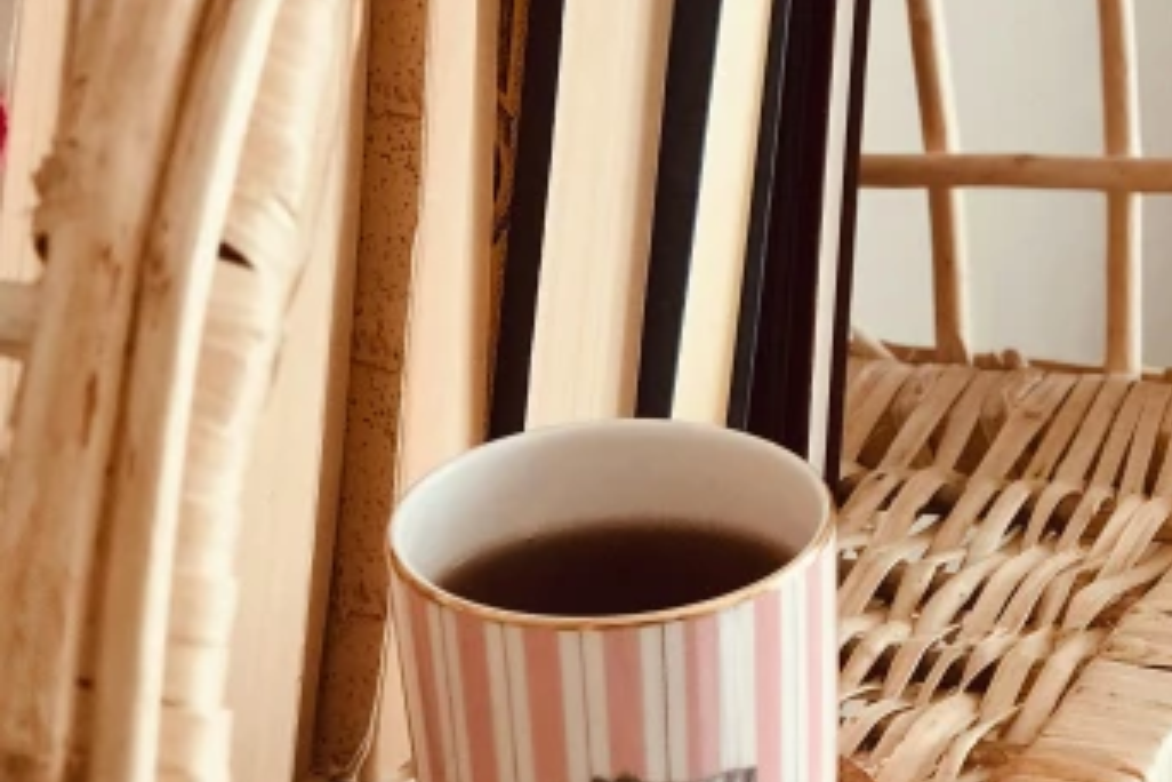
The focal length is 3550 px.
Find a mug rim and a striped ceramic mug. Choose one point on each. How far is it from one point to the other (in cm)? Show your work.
Mug rim: pixel (611, 615), depth ≈ 67.2 cm
Striped ceramic mug: pixel (611, 701), depth ≈ 63.4 cm
Gap in the image plane ≈ 1.1 cm
Depth gap = 67.2 - 63.4 = 3.8 cm
Distance = √(gap in the image plane² + depth gap²) = √(1.1² + 3.8²) = 4.0 cm
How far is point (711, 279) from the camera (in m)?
0.779
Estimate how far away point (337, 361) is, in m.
0.732
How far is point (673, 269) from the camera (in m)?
0.763
